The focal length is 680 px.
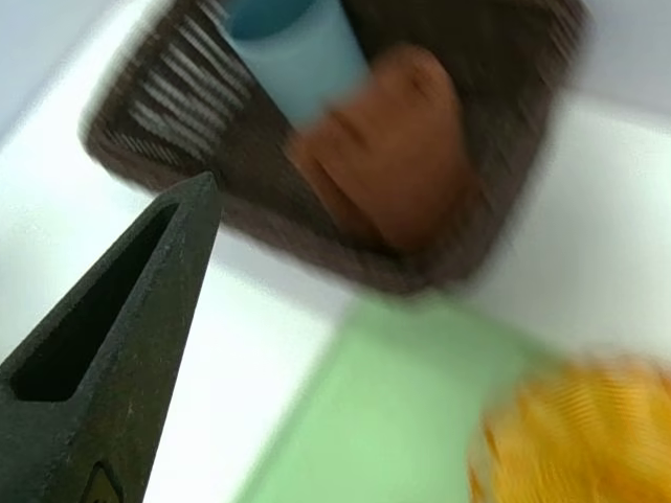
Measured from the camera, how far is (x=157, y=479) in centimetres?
45.3

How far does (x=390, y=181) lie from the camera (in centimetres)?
33.9

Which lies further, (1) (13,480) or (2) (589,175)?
(2) (589,175)

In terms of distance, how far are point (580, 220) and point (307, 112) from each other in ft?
0.639

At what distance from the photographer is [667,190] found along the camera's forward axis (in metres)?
0.389

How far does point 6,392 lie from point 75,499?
1.5cm

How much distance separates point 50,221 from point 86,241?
0.052 metres

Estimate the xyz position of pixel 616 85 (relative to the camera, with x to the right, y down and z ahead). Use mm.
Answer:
(179, -106, 410)

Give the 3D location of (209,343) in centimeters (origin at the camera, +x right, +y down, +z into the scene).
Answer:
(-8.4, 6.2, 48.1)

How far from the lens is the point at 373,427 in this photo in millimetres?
404

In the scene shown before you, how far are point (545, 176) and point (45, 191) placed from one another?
1.429 ft

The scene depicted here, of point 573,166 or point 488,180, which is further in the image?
point 573,166

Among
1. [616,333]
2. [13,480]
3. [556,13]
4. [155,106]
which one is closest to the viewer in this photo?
[13,480]

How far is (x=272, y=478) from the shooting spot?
1.365ft

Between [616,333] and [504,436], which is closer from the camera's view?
[504,436]

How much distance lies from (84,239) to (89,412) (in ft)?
1.748

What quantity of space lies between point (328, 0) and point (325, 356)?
0.713 ft

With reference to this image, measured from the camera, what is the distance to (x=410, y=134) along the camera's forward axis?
321 millimetres

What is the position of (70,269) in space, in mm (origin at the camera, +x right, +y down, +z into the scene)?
(-208, 13, 570)

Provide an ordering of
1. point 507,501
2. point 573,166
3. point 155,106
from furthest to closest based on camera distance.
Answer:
point 155,106
point 573,166
point 507,501

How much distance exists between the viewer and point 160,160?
495 millimetres

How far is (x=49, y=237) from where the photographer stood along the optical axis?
0.596 m

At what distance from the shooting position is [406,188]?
1.135ft
